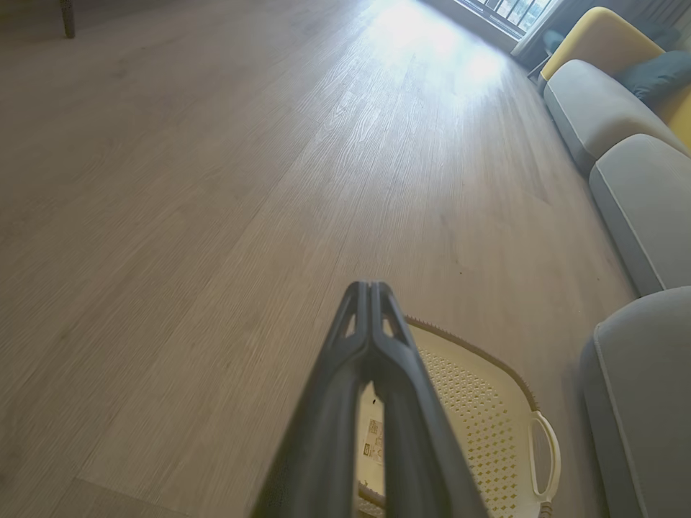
1. Range to pixel x=622, y=237, in m?
1.272 m
2. Say how far pixel x=622, y=237 is from pixel x=309, y=276. [m]
1.294 m
3. Distance between pixel x=281, y=145 and pixel x=135, y=31 please
[m]
0.556 m
